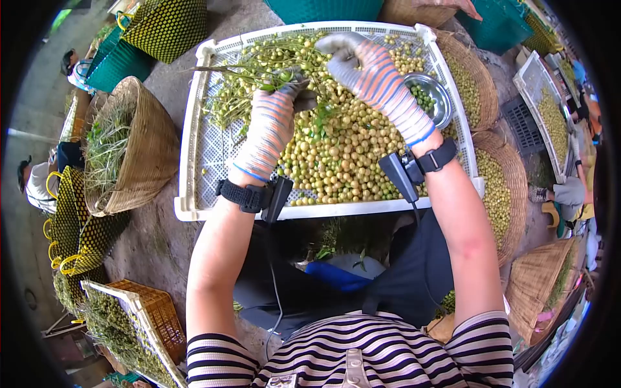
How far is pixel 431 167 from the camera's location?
208 mm

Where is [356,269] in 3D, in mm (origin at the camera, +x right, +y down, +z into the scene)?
(147, 238, 553)

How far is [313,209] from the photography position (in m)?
0.428

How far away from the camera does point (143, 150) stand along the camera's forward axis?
0.507 metres

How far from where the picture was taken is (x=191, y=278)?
218 millimetres

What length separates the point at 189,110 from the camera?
48.8 centimetres

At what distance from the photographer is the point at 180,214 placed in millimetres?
429

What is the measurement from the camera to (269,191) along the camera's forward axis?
0.272m

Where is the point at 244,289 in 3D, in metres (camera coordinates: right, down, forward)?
(-0.124, 0.195, 0.346)

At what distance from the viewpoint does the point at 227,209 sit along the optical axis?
9.07 inches

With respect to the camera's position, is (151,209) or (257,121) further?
(151,209)

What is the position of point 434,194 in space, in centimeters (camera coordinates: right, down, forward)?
(17.1, 0.6, 23.0)

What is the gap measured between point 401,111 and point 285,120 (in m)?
0.140

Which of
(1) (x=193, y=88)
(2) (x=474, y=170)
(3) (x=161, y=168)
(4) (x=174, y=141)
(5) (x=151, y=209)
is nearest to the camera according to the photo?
(2) (x=474, y=170)

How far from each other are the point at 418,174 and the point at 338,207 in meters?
0.225

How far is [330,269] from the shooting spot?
0.533 meters

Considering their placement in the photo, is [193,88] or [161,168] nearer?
[193,88]

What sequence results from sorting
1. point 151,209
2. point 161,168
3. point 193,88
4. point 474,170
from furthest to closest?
point 151,209 > point 161,168 > point 193,88 > point 474,170

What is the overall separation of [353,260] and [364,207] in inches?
8.64

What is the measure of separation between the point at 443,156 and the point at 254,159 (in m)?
0.227

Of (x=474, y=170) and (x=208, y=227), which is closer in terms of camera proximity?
(x=208, y=227)

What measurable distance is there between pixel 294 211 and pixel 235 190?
21.7 cm

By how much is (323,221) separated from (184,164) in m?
0.512
